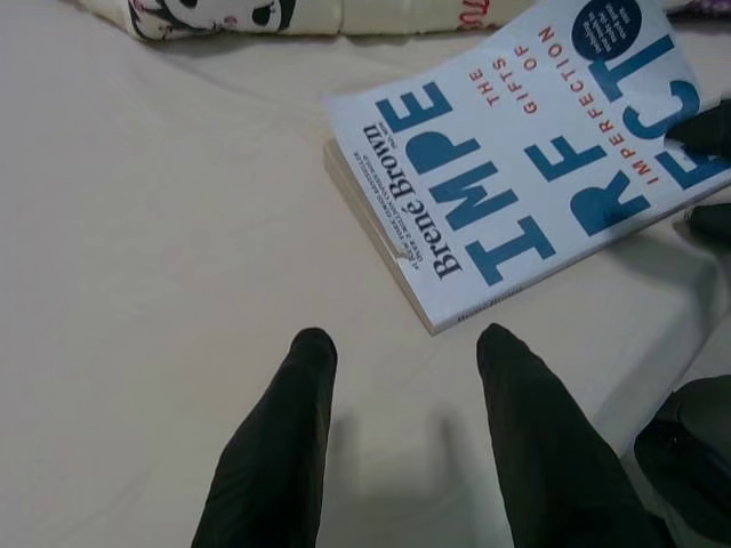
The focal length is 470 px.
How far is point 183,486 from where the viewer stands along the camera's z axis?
19.1 cm

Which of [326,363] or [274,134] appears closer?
[326,363]

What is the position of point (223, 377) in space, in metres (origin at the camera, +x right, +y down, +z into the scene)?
(-0.068, 0.048, 0.216)

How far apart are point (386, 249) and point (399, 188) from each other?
0.03 m

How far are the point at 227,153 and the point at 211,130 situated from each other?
0.103 feet

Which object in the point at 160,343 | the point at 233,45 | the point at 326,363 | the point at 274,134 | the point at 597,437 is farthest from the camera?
the point at 233,45

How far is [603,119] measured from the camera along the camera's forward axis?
0.25m

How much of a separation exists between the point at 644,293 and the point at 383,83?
0.709ft

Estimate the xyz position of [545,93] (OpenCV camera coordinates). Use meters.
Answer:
(0.101, -0.104, 0.261)

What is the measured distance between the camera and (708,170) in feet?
0.79

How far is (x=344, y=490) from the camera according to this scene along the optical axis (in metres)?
0.18

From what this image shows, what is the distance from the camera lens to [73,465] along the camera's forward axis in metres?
0.20

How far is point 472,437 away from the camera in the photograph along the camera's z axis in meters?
0.19

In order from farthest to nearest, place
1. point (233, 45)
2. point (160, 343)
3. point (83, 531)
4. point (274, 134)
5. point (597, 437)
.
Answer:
point (233, 45), point (274, 134), point (160, 343), point (83, 531), point (597, 437)

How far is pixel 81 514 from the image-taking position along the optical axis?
0.19m

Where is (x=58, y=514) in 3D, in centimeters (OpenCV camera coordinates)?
(-12.9, 10.0, 19.2)

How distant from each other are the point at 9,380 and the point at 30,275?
0.07 meters

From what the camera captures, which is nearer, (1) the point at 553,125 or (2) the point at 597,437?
(2) the point at 597,437

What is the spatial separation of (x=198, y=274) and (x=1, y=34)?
43.2 centimetres

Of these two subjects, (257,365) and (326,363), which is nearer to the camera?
(326,363)

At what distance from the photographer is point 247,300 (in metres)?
0.24

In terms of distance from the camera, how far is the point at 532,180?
241 mm

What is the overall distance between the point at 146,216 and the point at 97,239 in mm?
32
